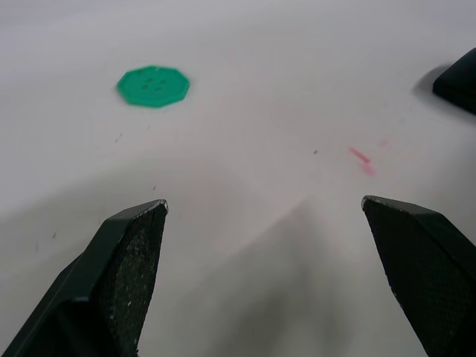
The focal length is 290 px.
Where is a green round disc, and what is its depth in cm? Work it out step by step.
Position in the image: (152, 85)
Opposite edges: (118, 82), (186, 90)
Apparent size = √((186 - 118)² + (90 - 82)²) = 68 px
Physical size ≈ 4.7 cm
Depth = focal length · physical size / apparent size = 290 · 4.7 / 68 = 20.0 cm
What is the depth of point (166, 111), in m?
0.18
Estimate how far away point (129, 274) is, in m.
0.07
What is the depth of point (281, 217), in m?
0.14
